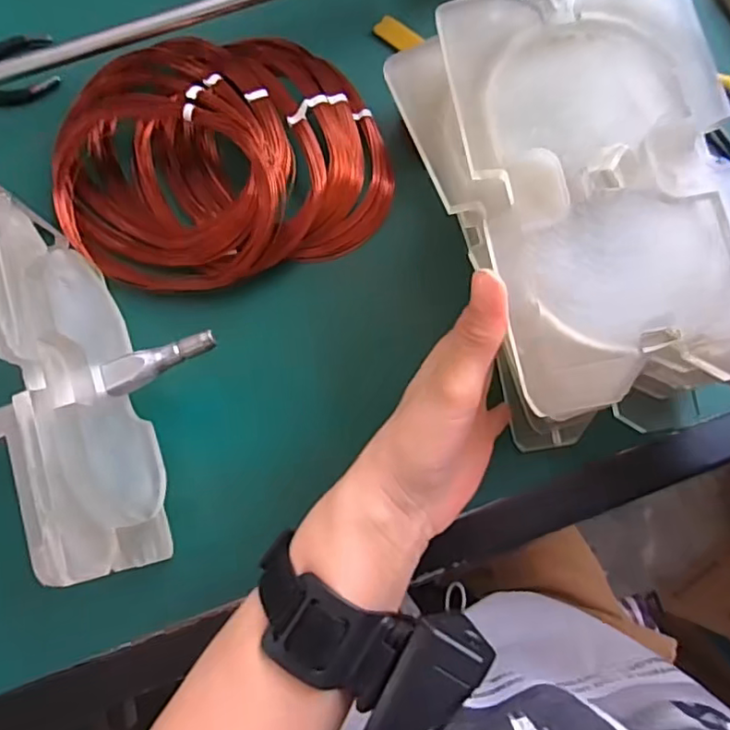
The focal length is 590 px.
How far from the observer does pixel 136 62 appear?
0.411 metres

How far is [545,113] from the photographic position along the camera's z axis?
253mm

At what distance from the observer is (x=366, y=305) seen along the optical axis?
41.1 cm

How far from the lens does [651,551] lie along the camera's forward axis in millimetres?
1096

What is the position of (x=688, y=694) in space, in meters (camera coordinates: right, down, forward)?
(0.152, 0.154, 0.265)

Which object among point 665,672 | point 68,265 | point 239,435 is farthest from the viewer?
point 239,435

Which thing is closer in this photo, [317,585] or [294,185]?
[317,585]

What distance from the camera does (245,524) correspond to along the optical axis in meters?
0.373

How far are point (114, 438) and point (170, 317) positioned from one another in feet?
0.343

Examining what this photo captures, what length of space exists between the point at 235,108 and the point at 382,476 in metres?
0.276

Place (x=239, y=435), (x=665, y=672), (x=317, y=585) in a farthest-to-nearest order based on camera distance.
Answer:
(x=239, y=435)
(x=665, y=672)
(x=317, y=585)

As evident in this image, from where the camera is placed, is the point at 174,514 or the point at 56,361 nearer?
the point at 56,361

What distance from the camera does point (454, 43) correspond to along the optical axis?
264 millimetres

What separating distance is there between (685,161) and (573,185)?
4.8 cm

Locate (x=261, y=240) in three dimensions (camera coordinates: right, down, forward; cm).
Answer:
(-6.4, -7.8, 37.9)

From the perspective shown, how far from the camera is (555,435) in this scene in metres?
0.352

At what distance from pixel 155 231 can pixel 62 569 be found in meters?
0.229

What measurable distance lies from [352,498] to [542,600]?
207 millimetres

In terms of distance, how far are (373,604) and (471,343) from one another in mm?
118

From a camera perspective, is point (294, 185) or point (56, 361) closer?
point (56, 361)

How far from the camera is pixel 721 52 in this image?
42.6cm

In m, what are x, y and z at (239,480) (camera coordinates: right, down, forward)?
(-0.078, 0.074, 0.379)

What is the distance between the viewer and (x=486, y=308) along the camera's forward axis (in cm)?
22.7
